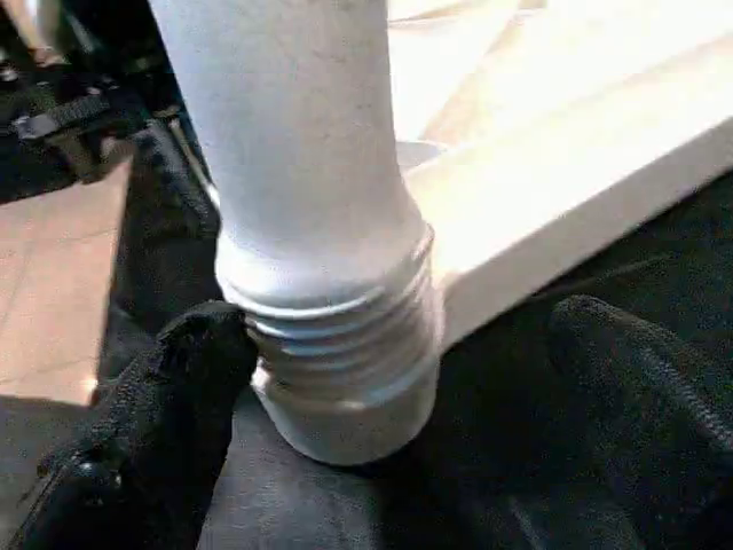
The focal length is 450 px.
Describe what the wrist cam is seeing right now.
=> A thick, pale turned post with ridged rings near its lower end fills the middle, with black gripper fingers on either side. A flat, light-coloured board-like piece runs off to the right in bright light. Dark material lies underneath, with tiled floor and some dark equipment at the left.
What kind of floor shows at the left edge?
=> Tan or pinkish tiled floor
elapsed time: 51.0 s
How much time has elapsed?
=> 51.0 s
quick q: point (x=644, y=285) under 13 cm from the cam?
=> No
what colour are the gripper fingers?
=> The gripper fingers are black.
